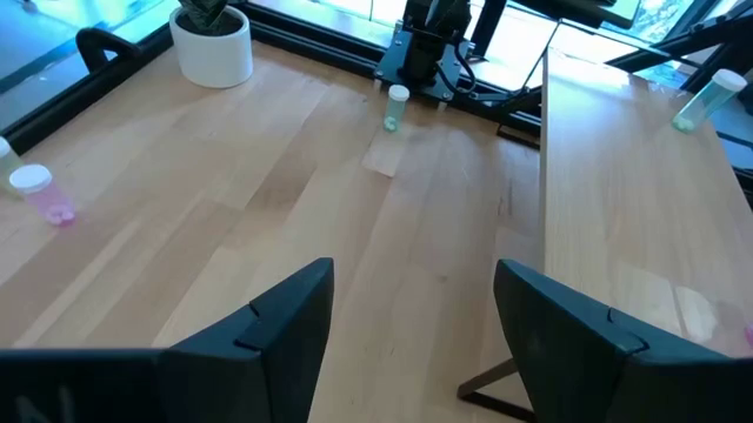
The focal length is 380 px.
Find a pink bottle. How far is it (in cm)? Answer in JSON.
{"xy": [30, 178], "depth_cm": 32.7}
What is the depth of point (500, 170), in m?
0.539
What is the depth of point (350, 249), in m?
0.415
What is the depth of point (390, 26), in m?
0.711
